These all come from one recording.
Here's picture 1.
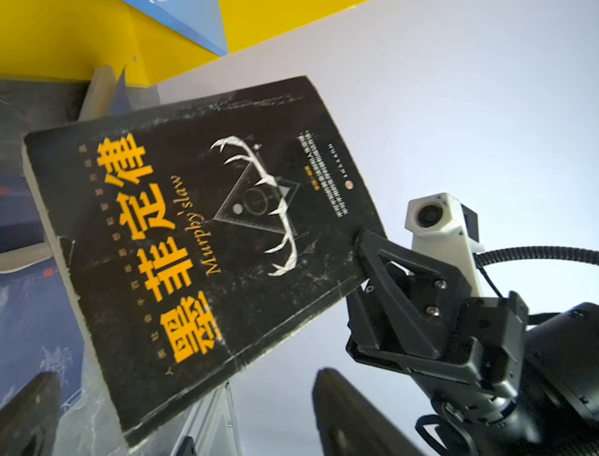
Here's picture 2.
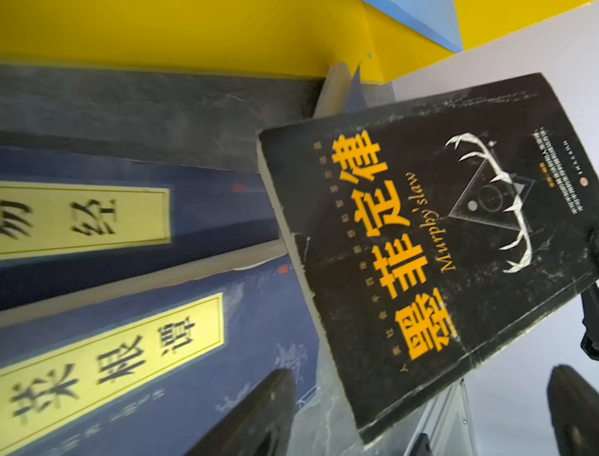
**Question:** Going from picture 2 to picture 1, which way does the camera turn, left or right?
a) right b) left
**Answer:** a

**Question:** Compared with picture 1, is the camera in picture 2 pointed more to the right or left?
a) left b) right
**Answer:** a

